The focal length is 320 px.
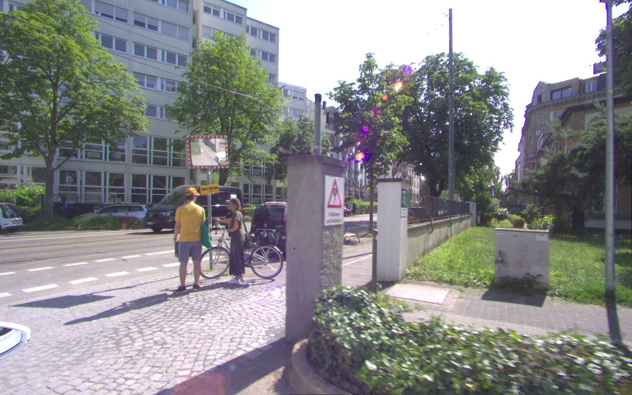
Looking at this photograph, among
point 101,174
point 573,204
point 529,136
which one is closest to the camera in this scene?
point 573,204

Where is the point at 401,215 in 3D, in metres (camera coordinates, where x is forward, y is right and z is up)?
(5.98, 1.57, -0.22)

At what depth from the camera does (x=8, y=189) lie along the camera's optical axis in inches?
990

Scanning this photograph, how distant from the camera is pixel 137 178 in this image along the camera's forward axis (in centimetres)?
3541

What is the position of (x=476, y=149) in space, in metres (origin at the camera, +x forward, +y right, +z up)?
(26.32, 13.04, 4.21)

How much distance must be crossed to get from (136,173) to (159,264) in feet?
88.5

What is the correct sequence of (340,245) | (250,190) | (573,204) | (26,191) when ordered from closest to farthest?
(340,245)
(573,204)
(26,191)
(250,190)

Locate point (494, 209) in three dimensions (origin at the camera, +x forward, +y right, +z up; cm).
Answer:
(2414, 1328, -43)

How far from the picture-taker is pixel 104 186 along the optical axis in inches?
1183

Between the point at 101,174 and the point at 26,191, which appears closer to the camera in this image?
the point at 26,191

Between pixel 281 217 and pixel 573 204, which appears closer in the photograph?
pixel 281 217

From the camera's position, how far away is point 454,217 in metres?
14.3

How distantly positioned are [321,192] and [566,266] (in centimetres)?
695

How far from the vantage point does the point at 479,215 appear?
28.7 m

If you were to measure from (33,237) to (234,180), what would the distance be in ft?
89.1

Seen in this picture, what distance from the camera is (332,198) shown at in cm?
349

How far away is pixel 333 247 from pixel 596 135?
17.0m

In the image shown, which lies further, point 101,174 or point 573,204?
point 101,174

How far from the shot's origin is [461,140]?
26.9 meters

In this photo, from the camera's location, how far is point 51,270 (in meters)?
7.44

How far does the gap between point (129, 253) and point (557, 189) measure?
63.4 ft

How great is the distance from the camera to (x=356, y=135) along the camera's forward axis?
15.5 m

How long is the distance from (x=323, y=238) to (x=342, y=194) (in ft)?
1.94
